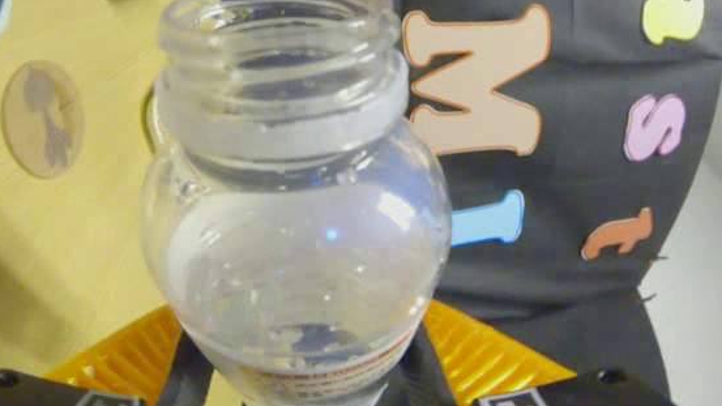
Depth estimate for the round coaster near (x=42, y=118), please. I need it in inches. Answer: about 8.7 in
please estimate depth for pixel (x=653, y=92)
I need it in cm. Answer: about 88.1 cm
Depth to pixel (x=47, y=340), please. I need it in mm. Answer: about 212 mm
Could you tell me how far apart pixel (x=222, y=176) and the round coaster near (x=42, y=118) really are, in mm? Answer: about 243 mm
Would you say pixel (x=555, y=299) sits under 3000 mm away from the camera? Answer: yes
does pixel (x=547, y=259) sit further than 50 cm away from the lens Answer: yes
